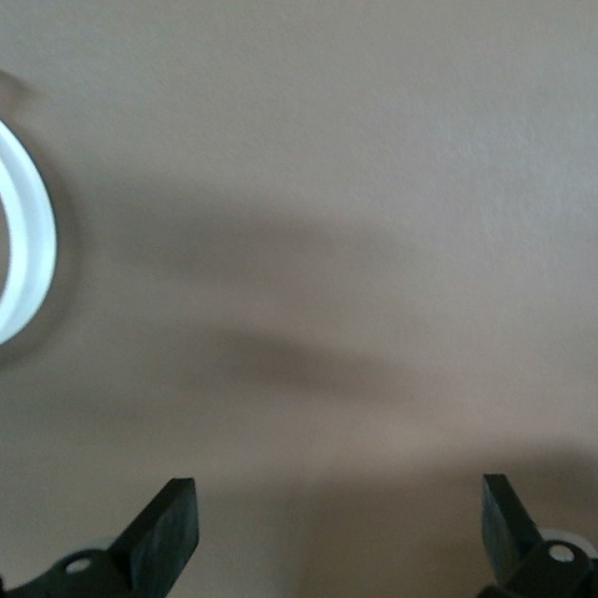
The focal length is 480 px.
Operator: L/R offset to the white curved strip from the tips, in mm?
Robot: 170 to the left
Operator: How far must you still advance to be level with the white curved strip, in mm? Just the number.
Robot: 86
